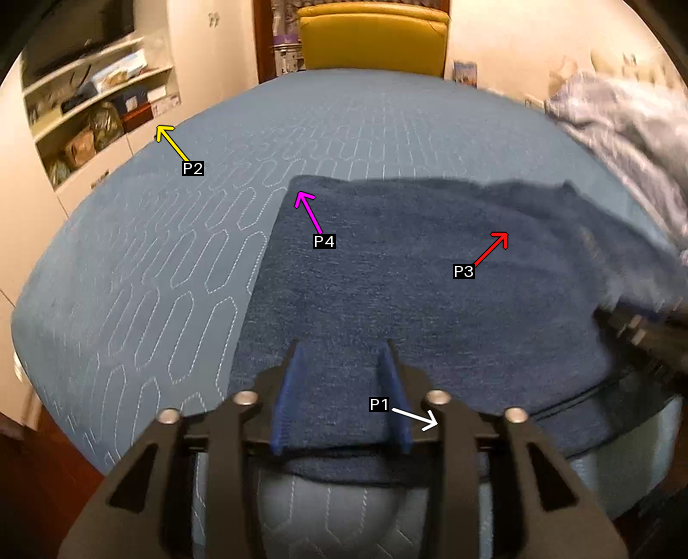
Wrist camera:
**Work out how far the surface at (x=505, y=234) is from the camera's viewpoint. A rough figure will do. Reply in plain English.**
I'd estimate 7in.

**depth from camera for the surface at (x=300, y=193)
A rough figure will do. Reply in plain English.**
8in or so.

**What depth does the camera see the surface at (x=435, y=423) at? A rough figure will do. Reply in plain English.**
The depth is 3in.

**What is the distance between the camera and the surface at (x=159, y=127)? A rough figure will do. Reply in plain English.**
Roughly 44in.

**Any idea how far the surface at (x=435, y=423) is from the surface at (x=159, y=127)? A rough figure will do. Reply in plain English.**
About 72in.

